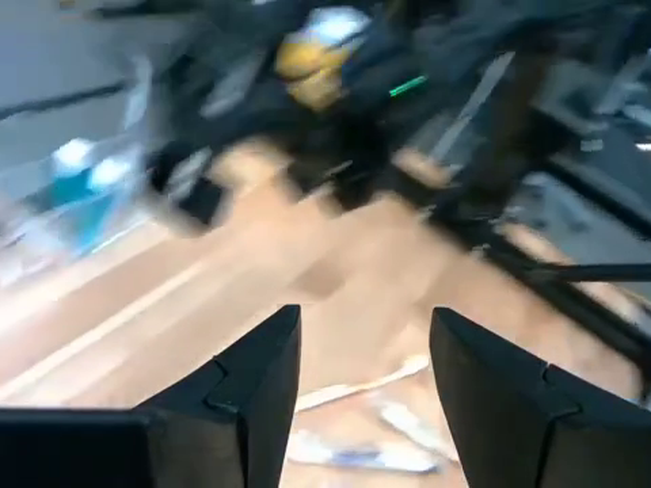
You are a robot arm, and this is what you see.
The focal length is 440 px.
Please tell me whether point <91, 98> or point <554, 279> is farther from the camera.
Of point <91, 98> and point <554, 279>, the one farther from the camera is point <91, 98>.
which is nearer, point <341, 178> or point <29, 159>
Point <341, 178> and point <29, 159> differ in depth, and the closer of them is point <341, 178>.
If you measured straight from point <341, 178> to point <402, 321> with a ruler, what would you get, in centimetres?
The Euclidean distance from point <341, 178> to point <402, 321> measures 28.8 cm.
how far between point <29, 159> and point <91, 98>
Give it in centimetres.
Measured in 3D, the distance from point <29, 159> to point <91, 98> is 52.4 cm.
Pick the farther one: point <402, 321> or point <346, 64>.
Of point <402, 321> and point <346, 64>, the one with the larger depth is point <402, 321>.
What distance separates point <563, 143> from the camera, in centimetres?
The scene depth at point <563, 143> is 99.8 cm.
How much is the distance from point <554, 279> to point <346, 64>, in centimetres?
Straight-line distance, point <554, 279> to point <346, 64>: 56.3 cm.
